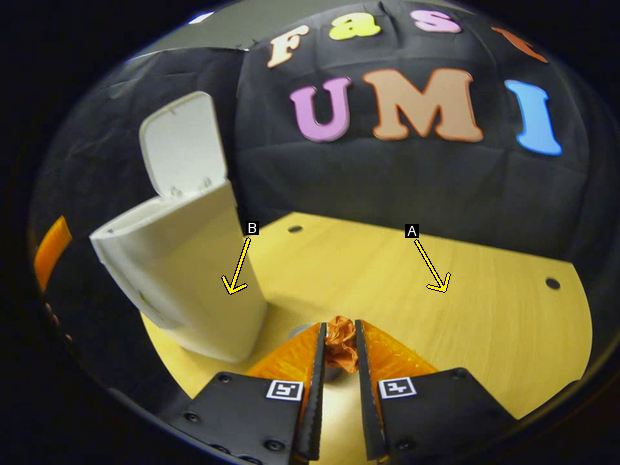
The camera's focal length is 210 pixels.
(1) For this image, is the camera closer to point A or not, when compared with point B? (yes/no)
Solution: no
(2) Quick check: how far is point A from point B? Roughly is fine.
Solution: 38 centimetres
